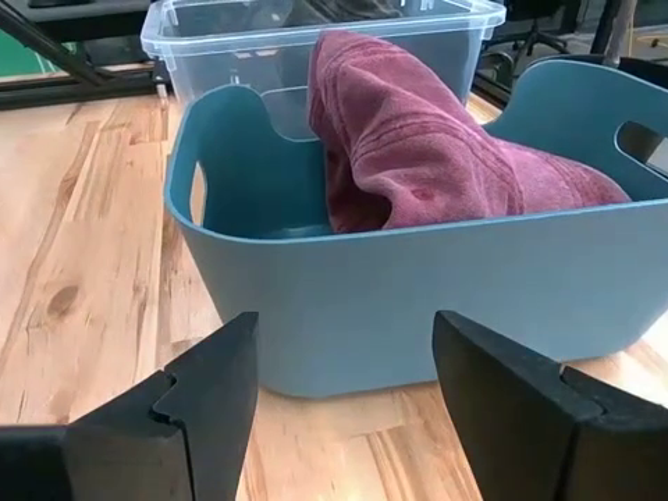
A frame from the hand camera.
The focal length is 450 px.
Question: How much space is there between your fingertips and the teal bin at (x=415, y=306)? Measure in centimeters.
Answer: 8.4

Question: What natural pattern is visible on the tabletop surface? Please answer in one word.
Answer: Woodgrain

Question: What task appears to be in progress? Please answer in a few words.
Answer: Handling fabric in a bin

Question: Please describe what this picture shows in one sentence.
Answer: Two black gripper fingers face a blue-teal bin holding a reddish-pink cloth item on a wooden table, with a clear plastic container behind it.

